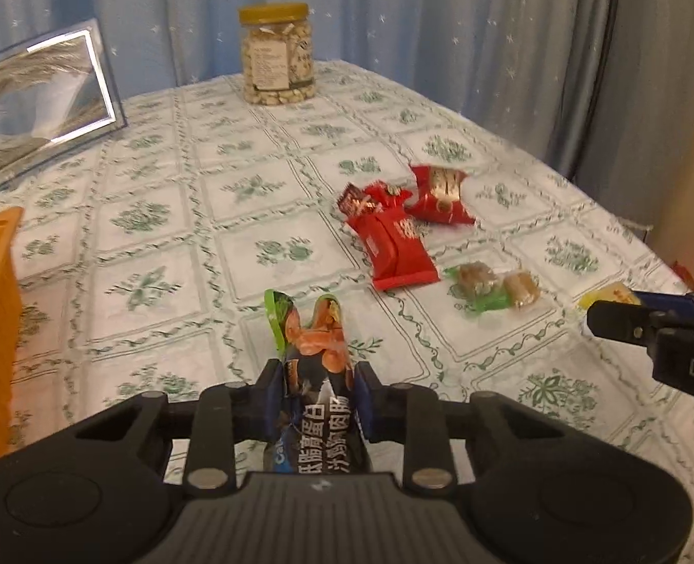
far object the surface at 438,86 vs the surface at 496,112: surface at 496,112
the surface at 170,552 or the surface at 321,129 farther away: surface at 321,129
the surface at 497,47/the surface at 130,301 farther from lens: surface at 497,47
depth reading for the surface at 278,113 (inches): 17.4
spatial distance the surface at 278,113 to the surface at 496,112 (inches): 36.7
